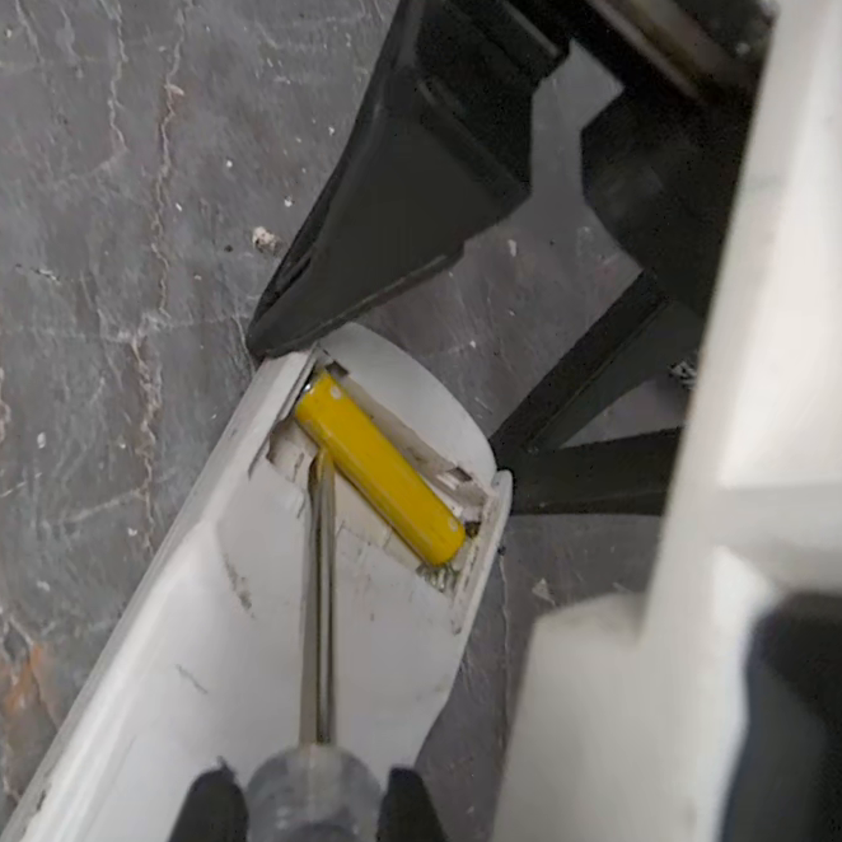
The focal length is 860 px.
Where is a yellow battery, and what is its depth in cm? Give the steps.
Pixel: (335, 419)
Endpoints: (305, 388), (453, 556)
Size in the image = sqrt((453 - 305)^2 + (556 - 388)^2) = 224 px
Real size ≈ 4.0 cm
Distance from the camera = focal length * real size / size in the image = 860 * 4.0 / 224 = 15.4 cm
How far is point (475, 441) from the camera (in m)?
0.174
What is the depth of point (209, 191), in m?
0.176
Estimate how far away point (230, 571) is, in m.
0.144
